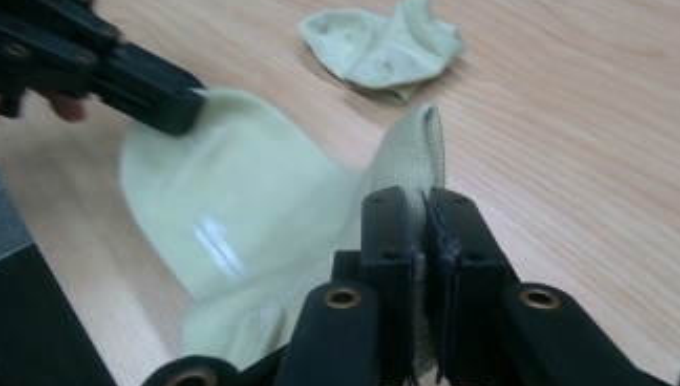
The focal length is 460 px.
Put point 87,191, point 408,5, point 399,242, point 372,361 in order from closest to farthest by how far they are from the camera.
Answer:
point 372,361 → point 399,242 → point 87,191 → point 408,5

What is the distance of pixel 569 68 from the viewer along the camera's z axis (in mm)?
282

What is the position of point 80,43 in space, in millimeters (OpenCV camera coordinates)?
(-111, -65, 205)

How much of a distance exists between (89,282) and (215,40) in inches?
7.69

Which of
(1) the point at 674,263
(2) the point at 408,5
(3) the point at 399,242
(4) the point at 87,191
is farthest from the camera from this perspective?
(2) the point at 408,5

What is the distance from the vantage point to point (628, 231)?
208 mm

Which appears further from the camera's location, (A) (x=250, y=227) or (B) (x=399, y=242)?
(A) (x=250, y=227)

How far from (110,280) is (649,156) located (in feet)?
0.932

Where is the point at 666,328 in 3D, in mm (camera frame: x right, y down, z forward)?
(136, 56, 179)

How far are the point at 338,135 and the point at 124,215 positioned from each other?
12.5 centimetres

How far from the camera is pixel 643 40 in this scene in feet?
0.953

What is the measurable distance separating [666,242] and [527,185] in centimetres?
6.8

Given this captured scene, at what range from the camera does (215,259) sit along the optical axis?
8.40 inches

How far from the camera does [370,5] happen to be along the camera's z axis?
34.9 cm

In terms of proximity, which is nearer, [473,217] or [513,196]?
[473,217]

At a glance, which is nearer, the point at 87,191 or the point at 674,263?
the point at 674,263

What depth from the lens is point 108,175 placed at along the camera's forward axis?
0.272m

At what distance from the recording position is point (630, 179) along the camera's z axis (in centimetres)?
22.6

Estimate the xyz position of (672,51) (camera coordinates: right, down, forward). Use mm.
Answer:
(214, -91, 281)

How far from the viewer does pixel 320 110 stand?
28.4 cm

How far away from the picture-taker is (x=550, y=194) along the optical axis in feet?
0.743

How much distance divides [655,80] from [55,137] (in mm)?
372

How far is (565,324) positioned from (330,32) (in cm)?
29.0
